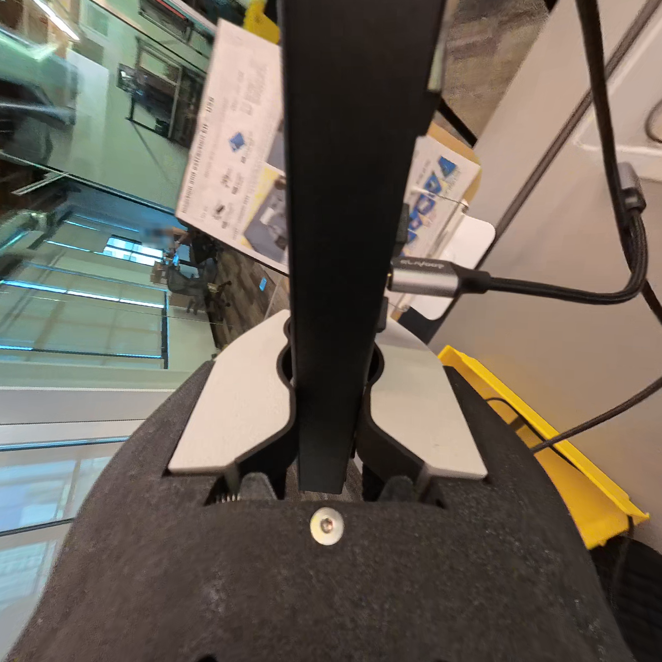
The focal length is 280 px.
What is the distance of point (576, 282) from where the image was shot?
0.439 meters

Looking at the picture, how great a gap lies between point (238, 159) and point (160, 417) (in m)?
0.478

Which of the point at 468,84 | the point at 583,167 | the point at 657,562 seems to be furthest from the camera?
the point at 468,84

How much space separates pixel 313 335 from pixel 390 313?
48.7cm

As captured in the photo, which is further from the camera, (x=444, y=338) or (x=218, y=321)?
(x=218, y=321)

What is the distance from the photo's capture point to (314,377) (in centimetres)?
8.1

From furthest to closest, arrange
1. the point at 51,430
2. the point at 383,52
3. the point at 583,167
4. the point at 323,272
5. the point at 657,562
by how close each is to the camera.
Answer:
the point at 51,430 → the point at 583,167 → the point at 657,562 → the point at 323,272 → the point at 383,52

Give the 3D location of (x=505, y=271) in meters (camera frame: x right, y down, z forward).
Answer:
(0.330, -0.112, 0.523)

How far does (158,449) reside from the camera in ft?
0.214

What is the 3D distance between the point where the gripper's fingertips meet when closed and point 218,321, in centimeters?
512.1

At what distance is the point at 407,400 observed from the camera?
0.080 m

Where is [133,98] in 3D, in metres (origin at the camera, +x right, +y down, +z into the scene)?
(-3.394, -3.998, 4.767)

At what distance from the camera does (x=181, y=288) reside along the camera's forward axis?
4.142 m

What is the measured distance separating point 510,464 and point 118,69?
6.998 m

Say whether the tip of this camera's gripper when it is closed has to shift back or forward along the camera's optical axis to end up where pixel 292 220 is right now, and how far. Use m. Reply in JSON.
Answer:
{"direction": "back", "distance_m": 0.087}

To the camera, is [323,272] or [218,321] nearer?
[323,272]

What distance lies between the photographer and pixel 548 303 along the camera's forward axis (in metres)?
0.464

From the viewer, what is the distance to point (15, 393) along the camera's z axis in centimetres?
233.1

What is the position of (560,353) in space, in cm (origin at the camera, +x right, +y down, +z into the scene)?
(36.5, 3.5, 44.2)

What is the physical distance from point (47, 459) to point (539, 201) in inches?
145.20

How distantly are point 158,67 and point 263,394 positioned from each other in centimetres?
686.9

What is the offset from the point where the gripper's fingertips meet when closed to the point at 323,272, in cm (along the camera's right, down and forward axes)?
(-0.1, -0.5, -8.1)

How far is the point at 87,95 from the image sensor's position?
4.548 m

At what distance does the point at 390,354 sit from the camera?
0.321ft

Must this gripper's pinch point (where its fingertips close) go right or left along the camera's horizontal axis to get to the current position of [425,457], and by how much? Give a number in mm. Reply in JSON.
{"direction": "right", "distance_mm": 23}

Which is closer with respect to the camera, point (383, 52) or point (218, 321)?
point (383, 52)

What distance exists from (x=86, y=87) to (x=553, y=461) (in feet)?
23.691
